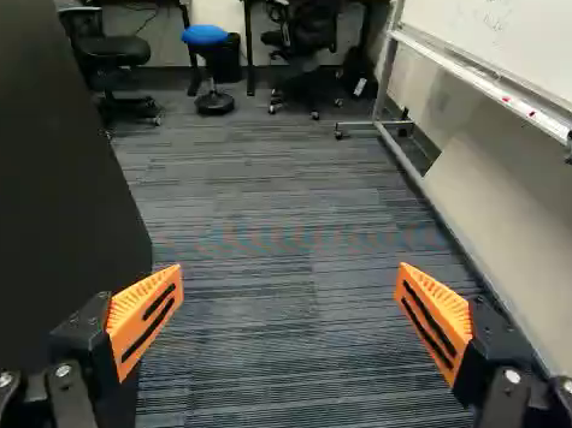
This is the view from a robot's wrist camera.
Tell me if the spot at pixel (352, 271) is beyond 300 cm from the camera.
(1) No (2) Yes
1
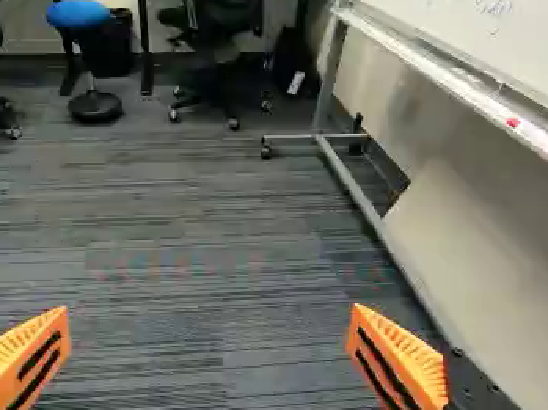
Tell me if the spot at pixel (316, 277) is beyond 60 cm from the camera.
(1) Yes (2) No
1
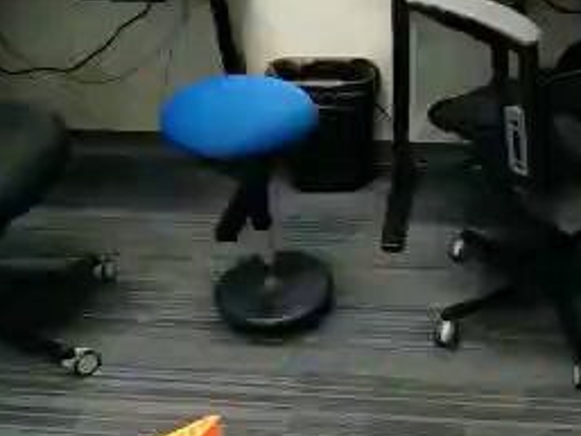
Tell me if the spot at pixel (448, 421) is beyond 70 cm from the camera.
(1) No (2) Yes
2
